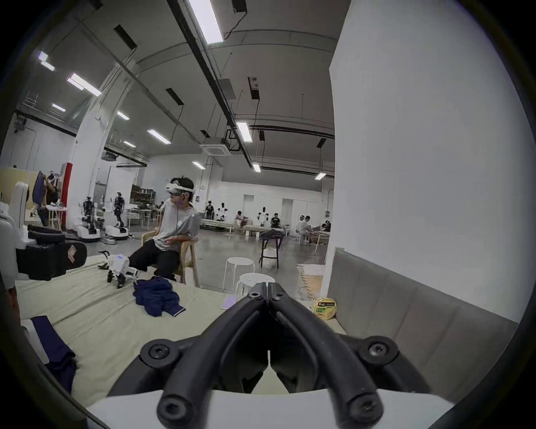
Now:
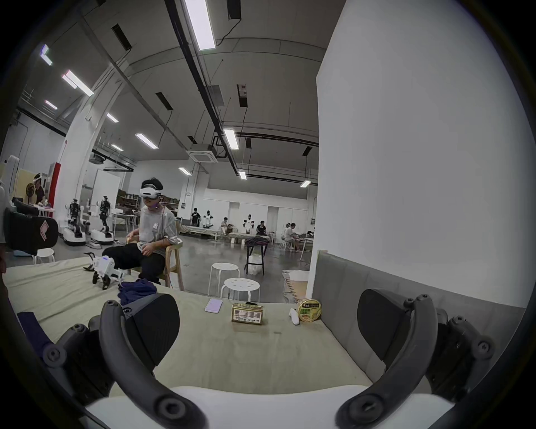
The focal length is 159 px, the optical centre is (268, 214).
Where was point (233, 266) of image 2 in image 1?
[248, 261]
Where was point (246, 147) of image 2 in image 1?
[259, 139]
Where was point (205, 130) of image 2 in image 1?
[218, 124]
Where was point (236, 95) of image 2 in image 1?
[247, 88]
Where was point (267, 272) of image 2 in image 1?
[281, 266]
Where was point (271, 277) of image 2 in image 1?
[285, 271]
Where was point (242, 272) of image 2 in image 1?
[257, 266]
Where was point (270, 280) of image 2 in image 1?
[284, 274]
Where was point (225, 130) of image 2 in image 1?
[238, 123]
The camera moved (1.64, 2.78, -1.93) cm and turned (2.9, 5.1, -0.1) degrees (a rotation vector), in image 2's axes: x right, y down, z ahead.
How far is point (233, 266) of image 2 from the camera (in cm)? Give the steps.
Match in image 1: (248, 261)
Lens distortion: small
With the camera's turn undone = (248, 261) rotated by (-2.9, -5.1, 0.1) degrees = (233, 271)
Shift in y = 271 − 266 = 5 px, too small to triangulate
Depth by eye ≈ 177.4 cm
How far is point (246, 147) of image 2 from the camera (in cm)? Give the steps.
Match in image 1: (259, 139)
Lens distortion: too large to triangulate
Depth by eye ≈ 820.5 cm
